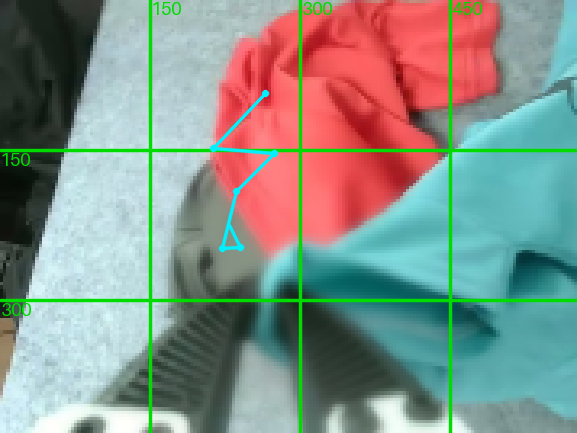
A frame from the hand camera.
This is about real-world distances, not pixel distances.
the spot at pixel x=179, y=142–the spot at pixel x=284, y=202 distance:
19 cm
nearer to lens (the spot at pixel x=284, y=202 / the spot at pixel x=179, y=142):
the spot at pixel x=284, y=202
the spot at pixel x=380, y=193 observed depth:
22 cm
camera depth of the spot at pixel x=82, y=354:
37 cm
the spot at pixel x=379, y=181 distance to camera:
22 cm
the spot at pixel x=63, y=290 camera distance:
39 cm
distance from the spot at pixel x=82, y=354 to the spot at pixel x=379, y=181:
31 cm
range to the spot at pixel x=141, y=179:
38 cm
